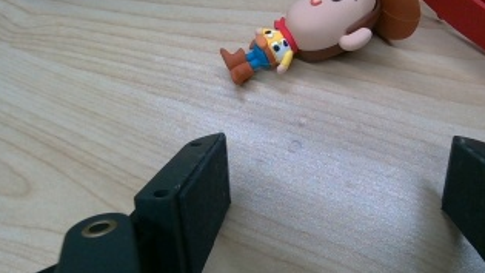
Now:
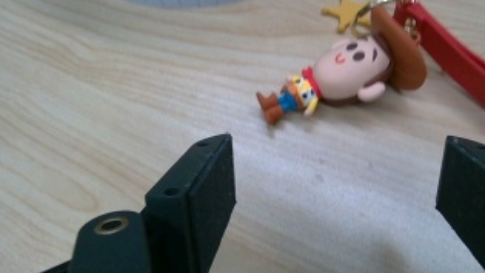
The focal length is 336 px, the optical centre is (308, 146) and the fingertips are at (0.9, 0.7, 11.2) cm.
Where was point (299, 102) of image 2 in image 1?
[270, 57]
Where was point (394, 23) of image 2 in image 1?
out of view
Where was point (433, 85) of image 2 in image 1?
[428, 34]
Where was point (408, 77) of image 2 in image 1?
[398, 23]
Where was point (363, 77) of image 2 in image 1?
[345, 22]
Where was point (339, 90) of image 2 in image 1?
[317, 39]
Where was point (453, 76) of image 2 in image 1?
[452, 24]
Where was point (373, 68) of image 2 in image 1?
[356, 11]
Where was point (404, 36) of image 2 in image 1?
out of view
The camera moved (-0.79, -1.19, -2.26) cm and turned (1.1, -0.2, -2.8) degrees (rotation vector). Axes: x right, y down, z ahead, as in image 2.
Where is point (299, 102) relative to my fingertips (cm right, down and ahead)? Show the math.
In image 1: (270, 57)
Lens distortion: small
Without the rotation = (270, 57) rotated by (-1.1, 0.2, 2.8) degrees = (276, 62)
Parallax in y = 62 - 102 = -40 px
Pixels from centre = 62 - 146 = -84 px
Depth = (focal length * move down - pixels from centre * move ahead) / parallax = (336 * (-1.19) - (-84) * (-2.26)) / (-40) = (-399.84 - 189.84) / (-40) = -589.68 / (-40) = 14.7 cm
Right of the camera = (x - centre x) * depth / focal length = (299 - 308) * 14.7 / 336 = -0.4 cm
Down from the camera = (y - centre y) * depth / focal length = (102 - 146) * 14.7 / 336 = -1.9 cm
Offset = (right, down, depth) - fingertips = (-0.4, -1.9, 14.7) - (0.9, 0.7, 11.2) = (-1.3, -2.6, 3.5) cm
Would closing now pinch that exact spot? no
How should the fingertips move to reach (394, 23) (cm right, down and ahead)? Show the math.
In image 1: out of view, so can't triangulate
Depth by eye ~ 13.2 cm
Right of the camera = (x - centre x) * depth / focal length = (394 - 308) * 13.2 / 336 = 3.4 cm
Down from the camera = (y - centre y) * depth / focal length = (23 - 146) * 13.2 / 336 = -4.8 cm
Offset = (right, down, depth) - fingertips = (3.4, -4.8, 13.2) - (0.9, 0.7, 11.2) = (2.5, -5.5, 2.0) cm
Would closing now pinch that exact spot? no
